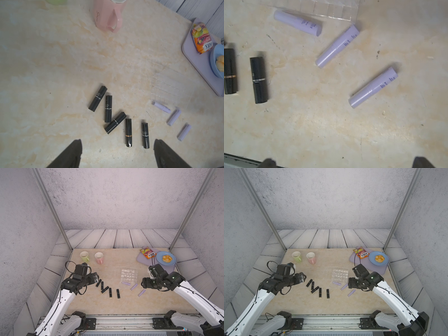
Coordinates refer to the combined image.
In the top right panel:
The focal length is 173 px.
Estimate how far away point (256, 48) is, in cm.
31.1
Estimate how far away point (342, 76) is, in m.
0.275
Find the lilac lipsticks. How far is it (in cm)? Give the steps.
Location: (373, 87)
Edges: (350, 105), (395, 70)
Size in pixels = √((395 - 350)² + (105 - 70)²) = 57 px
Physical size ≈ 8.4 cm
Depth = focal length · physical size / size in pixels = 173 · 8.4 / 57 = 25.5 cm
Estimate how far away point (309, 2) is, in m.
0.278
